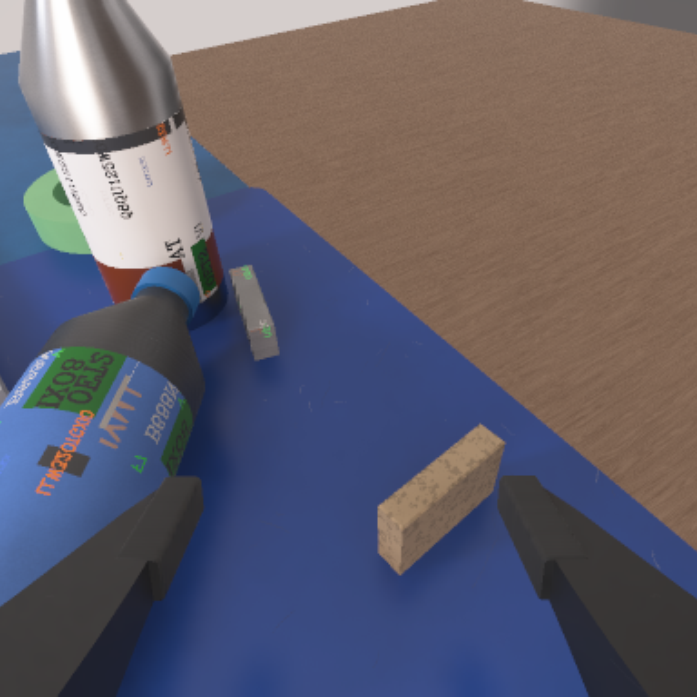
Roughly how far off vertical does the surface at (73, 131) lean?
approx. 0°
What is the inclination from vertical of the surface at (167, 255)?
approx. 0°
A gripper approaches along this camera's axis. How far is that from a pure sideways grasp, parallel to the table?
approx. 43°
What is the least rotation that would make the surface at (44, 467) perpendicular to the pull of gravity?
approx. 20°
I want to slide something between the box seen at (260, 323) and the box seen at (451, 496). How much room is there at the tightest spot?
approx. 4.4 inches
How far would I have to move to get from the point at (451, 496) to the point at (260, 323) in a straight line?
approx. 5.1 inches
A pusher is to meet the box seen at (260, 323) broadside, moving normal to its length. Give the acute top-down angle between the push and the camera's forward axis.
approx. 71°
